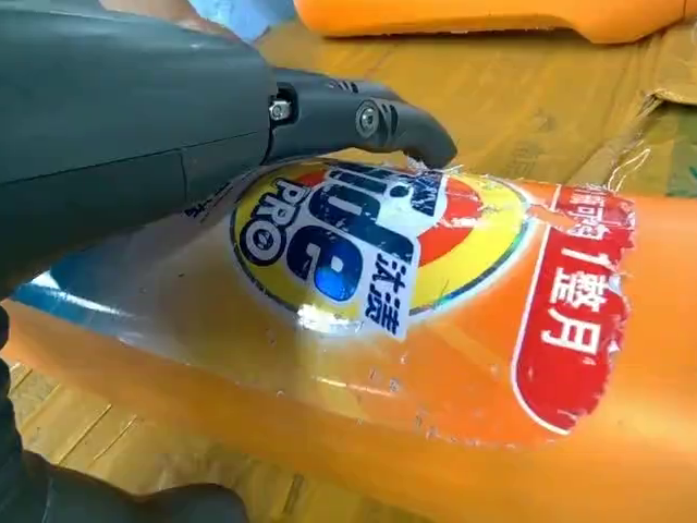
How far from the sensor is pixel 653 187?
0.18m

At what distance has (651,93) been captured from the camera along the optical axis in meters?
0.21

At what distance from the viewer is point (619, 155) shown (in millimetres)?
197

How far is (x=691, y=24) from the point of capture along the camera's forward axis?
23.3 centimetres

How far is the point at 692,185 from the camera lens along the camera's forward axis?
179 millimetres

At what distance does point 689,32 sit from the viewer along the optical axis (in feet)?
0.76

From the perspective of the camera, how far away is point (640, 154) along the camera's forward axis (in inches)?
7.67

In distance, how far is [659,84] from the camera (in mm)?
214
